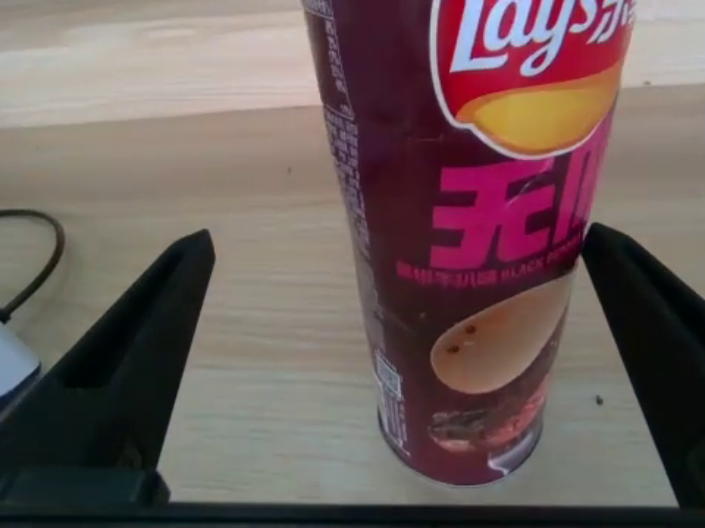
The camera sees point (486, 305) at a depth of 11.4 centimetres.
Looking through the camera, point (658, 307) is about 8.9 centimetres away.
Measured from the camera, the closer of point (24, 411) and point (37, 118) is point (24, 411).
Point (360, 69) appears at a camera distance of 8.0 centimetres.
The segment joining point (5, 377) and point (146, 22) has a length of 34.0 centimetres.
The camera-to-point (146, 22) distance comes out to 43.3 centimetres.
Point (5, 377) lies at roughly 23.1 centimetres from the camera.
